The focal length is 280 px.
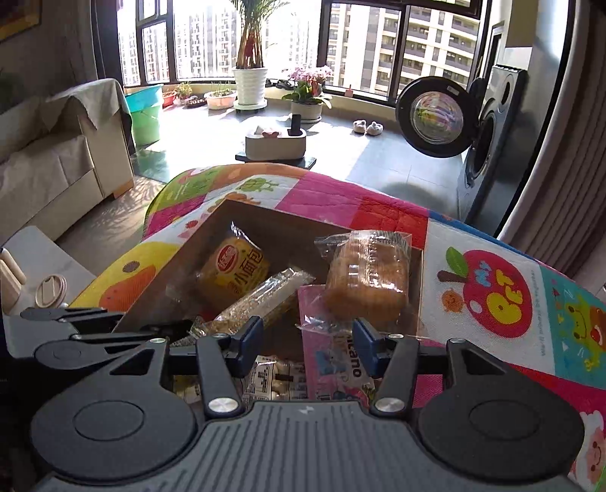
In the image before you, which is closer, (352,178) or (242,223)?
(242,223)

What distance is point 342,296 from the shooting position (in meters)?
0.18

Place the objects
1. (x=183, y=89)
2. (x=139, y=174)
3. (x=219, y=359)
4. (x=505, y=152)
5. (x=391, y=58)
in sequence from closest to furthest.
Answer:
1. (x=219, y=359)
2. (x=505, y=152)
3. (x=139, y=174)
4. (x=391, y=58)
5. (x=183, y=89)

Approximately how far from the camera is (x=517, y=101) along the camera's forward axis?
2.267 feet

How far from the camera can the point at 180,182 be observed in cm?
59.9

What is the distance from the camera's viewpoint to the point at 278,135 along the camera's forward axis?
100.9 centimetres

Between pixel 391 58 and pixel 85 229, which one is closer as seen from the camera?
pixel 85 229

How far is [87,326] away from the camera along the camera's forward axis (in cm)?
16.4

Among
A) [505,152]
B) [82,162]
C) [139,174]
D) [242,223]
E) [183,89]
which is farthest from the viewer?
[183,89]

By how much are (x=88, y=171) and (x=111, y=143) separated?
192 millimetres

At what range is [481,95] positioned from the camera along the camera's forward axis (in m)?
1.42

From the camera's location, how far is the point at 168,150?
171.0cm

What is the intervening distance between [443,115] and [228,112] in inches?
72.30

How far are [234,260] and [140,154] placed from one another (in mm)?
1973

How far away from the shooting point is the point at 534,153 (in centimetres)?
55.3

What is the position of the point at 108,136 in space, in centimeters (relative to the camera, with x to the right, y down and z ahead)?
(-97.3, -58.9, 102.6)

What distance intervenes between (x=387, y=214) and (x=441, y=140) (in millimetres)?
1380

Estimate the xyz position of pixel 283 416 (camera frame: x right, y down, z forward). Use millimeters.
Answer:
(-5, 34, 54)

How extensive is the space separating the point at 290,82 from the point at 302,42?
0.40 meters

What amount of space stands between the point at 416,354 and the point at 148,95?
86.16 inches

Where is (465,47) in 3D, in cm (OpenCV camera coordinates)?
(125.8, -167.7, 152.8)

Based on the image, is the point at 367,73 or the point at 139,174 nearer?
the point at 139,174

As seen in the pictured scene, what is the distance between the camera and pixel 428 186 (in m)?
1.52
